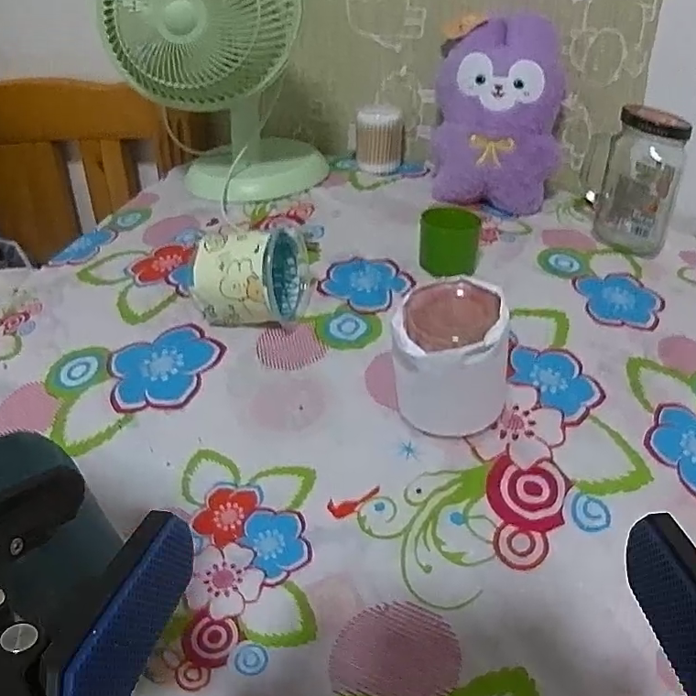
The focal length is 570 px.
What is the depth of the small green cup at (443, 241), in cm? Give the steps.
True size ≈ 4.8 cm
Opposite edges: (419, 241), (478, 241)
Size in pixels = 478 − 419 = 59 px
Distance = focal length × true size ÷ size in pixels = 570 × 4.8 ÷ 59 = 46.4 cm
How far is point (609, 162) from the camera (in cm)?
50.4
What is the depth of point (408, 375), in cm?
31.3
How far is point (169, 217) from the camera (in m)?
0.55
